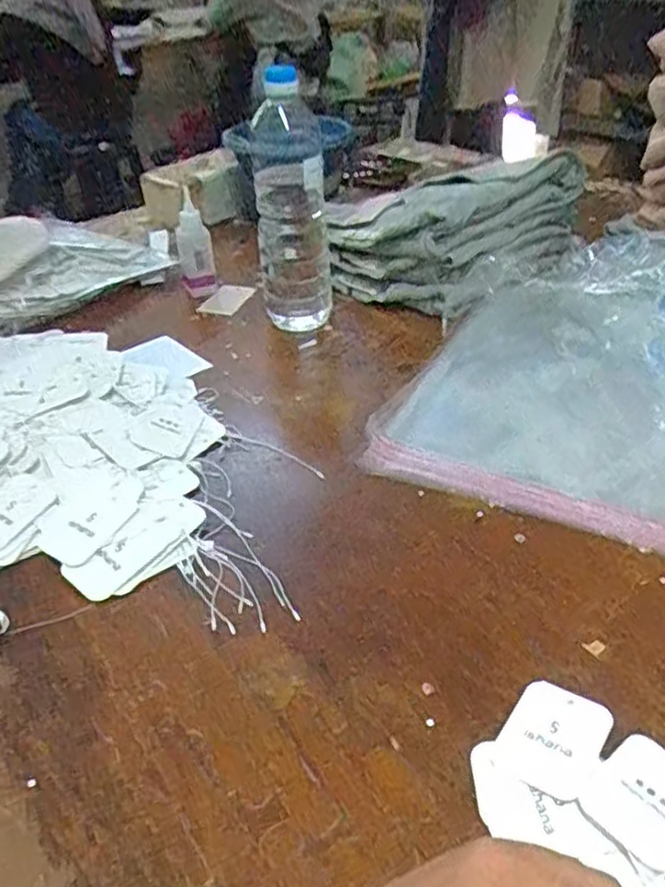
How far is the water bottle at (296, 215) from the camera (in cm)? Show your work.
Endpoints: (280, 64), (299, 334)
Actual size: about 29.9 cm
Size in the image = sqrt((299 - 280)^2 + (334 - 64)^2) = 271 px
Focal length: about 690 px
Distance = focal length * actual size / size in the image = 690 * 29.9 / 271 = 76.1 cm
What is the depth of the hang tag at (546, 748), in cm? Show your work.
Endpoints: (580, 696), (530, 786)
Actual size: about 5.8 cm
Size in the image = sqrt((580 - 530)^2 + (786 - 696)^2) = 103 px
Distance = focal length * actual size / size in the image = 690 * 5.8 / 103 = 38.9 cm
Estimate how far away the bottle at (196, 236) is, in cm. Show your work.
Endpoints: (184, 186), (202, 298)
Actual size: about 14.7 cm
Size in the image = sqrt((202 - 184)^2 + (298 - 186)^2) = 113 px
Distance = focal length * actual size / size in the image = 690 * 14.7 / 113 = 89.8 cm
